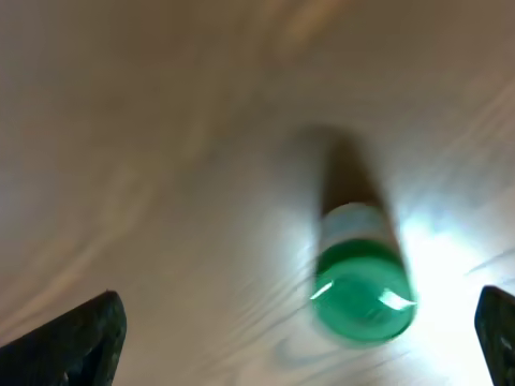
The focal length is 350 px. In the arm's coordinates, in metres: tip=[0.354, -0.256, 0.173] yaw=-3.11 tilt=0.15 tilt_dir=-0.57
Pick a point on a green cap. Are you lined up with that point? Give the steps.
Green cap: at (363, 299)
Going straight down, the gripper lands at: (324, 156)
Offset right in the image: about 0.027 m
Offset up in the image: about -0.056 m
Image right, in the arm's axes = (cos(yaw), sin(yaw)) = (cos(-3.11), sin(-3.11)) = (-1.000, -0.032)
Image up, in the arm's axes = (-sin(yaw), cos(yaw)) = (0.032, -1.000)
Move = offset right * image right + offset up * image up = 0.027 * (-1.000, -0.032) + (-0.056) * (0.032, -1.000) = (-0.029, 0.055) m
Goal = tip + move = (0.354, -0.256) + (-0.029, 0.055) = (0.325, -0.201) m
Distance to move = sqrt((-0.029)^2 + 0.055^2) = 0.062 m
Lined up (within 0.02 m)? 0.062 >= 0.02, so no
